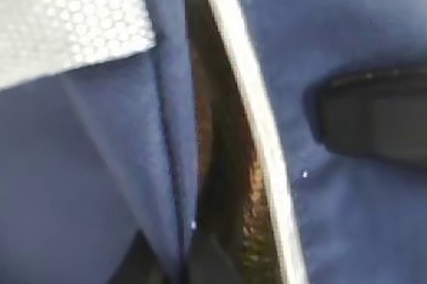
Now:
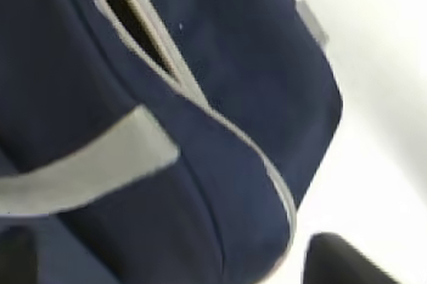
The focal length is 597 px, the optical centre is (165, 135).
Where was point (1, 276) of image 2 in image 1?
on the gripper
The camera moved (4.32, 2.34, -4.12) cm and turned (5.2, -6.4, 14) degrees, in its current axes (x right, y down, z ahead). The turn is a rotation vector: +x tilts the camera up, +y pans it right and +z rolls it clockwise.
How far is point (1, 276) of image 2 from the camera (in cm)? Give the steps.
In image 1: it moves with the camera, so can't triangulate
Depth ≈ 9.7 cm
